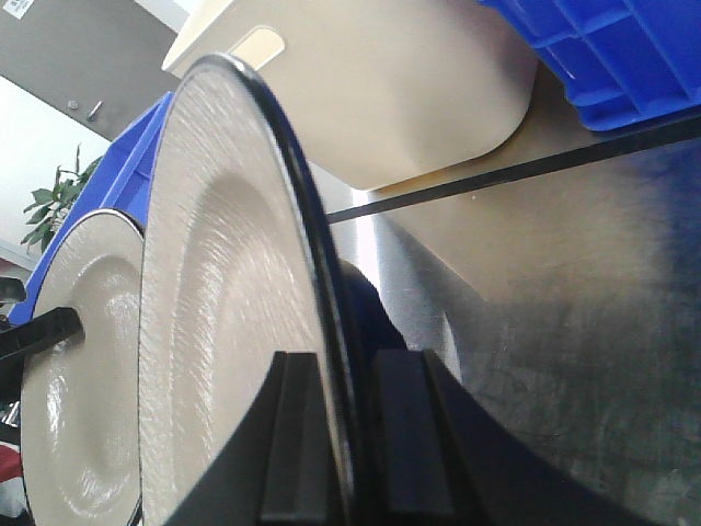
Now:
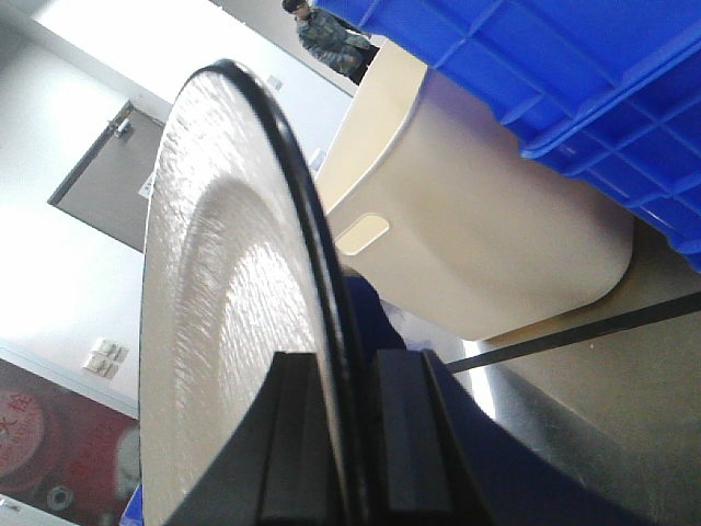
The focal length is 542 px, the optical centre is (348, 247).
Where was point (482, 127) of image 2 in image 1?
out of view
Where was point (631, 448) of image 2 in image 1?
[492, 289]
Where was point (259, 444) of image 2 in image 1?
on the gripper
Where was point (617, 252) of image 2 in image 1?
[515, 102]
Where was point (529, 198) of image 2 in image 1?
[438, 31]
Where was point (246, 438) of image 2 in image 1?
on the gripper
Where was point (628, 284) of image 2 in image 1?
[518, 138]
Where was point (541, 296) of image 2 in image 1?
[435, 145]
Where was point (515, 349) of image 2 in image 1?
[402, 198]
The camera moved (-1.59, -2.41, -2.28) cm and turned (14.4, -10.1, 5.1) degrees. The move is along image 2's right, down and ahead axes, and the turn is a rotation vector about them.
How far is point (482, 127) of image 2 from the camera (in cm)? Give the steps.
Match in image 1: out of view, so can't triangulate
Depth ≈ 38.0 cm
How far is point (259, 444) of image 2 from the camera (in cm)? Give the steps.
Match in image 1: it moves with the camera, so can't triangulate
Depth ≈ 8.3 cm
